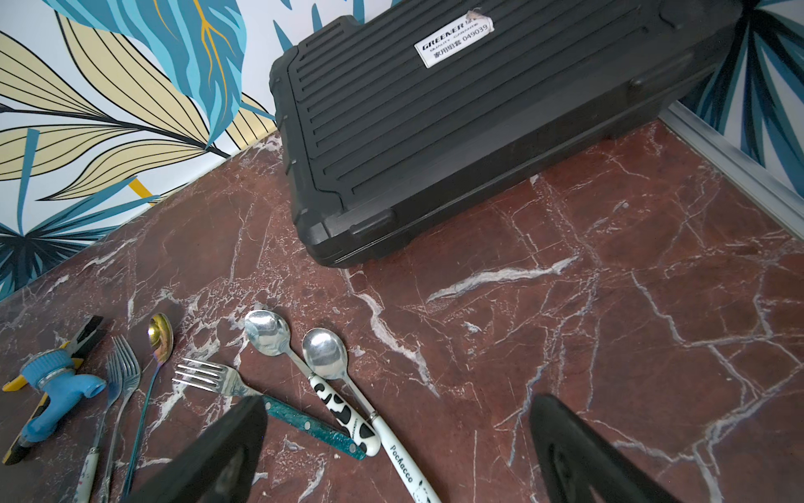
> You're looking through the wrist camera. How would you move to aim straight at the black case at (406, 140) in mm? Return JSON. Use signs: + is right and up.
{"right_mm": 7, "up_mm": 56}
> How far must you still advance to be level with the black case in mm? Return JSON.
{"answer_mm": 189}
